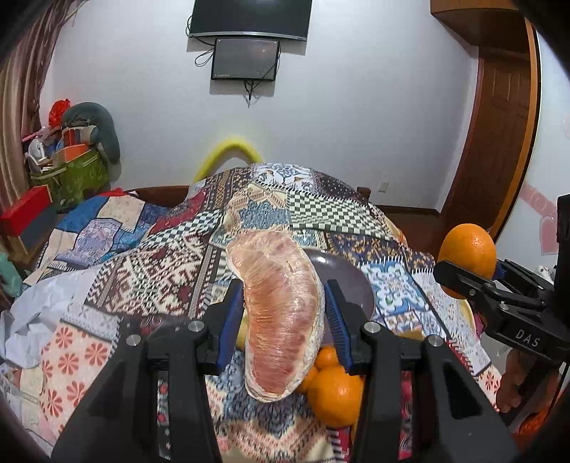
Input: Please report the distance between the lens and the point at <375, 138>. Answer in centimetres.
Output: 150.6 centimetres.
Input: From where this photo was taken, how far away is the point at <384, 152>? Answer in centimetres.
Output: 159.3 centimetres.
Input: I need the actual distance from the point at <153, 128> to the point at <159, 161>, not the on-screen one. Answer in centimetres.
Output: 25.6 centimetres.
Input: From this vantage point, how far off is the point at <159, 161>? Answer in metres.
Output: 1.324 metres.
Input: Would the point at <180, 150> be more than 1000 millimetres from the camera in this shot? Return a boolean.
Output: True
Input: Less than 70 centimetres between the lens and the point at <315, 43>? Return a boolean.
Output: False
